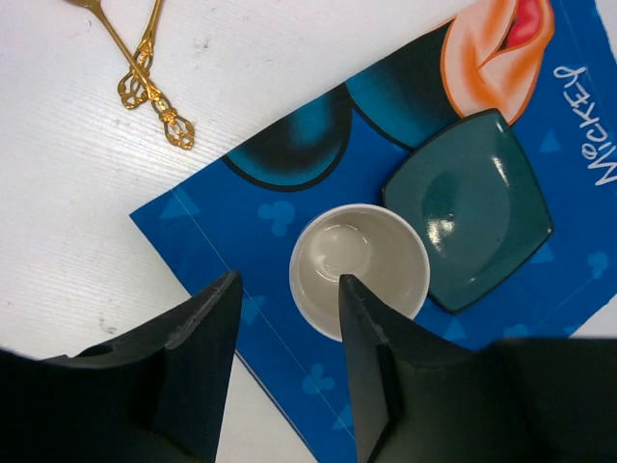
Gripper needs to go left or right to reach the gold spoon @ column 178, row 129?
left

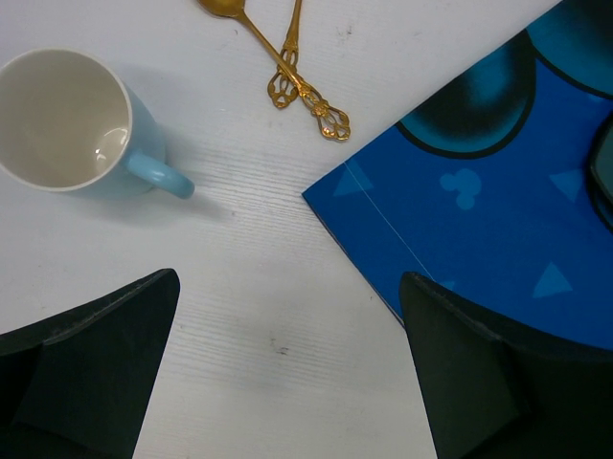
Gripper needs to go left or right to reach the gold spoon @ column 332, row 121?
right

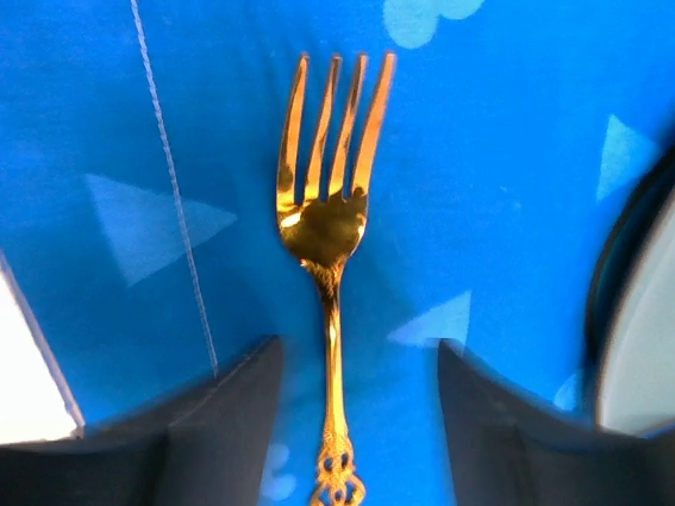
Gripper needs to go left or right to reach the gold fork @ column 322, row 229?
left

